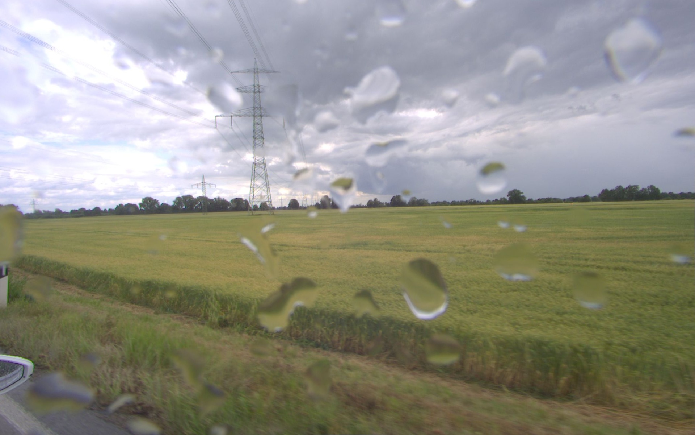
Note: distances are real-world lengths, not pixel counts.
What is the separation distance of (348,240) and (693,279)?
20.1 metres

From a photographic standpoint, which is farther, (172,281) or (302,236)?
(302,236)

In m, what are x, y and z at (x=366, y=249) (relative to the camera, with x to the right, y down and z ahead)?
(1.05, 1.40, 20.00)

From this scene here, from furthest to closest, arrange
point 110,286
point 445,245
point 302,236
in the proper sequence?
point 302,236, point 445,245, point 110,286

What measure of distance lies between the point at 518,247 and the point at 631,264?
641 cm

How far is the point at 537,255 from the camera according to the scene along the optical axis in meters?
16.7

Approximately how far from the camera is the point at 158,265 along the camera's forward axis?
14.1 metres

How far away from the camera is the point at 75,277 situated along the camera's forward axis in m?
14.0

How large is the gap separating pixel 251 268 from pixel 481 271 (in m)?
8.68

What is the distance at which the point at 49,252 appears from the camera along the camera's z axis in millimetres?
20736

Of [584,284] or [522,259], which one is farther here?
[522,259]

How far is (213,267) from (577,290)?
12.5 meters

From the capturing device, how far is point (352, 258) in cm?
1660

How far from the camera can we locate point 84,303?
26.7 ft

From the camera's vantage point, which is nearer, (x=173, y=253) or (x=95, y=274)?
(x=95, y=274)

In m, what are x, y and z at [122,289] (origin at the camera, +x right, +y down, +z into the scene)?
(-7.21, 2.00, 11.34)

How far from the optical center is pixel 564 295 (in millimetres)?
8814

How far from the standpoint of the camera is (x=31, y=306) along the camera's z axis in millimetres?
6313

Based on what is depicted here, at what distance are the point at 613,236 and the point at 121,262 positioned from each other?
3018 cm

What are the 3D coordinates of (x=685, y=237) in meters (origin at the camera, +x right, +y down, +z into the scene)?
(22.61, 0.87, 23.85)

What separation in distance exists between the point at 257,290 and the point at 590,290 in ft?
28.6

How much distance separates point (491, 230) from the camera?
34.5 metres

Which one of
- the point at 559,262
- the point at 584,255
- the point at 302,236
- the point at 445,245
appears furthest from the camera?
the point at 302,236
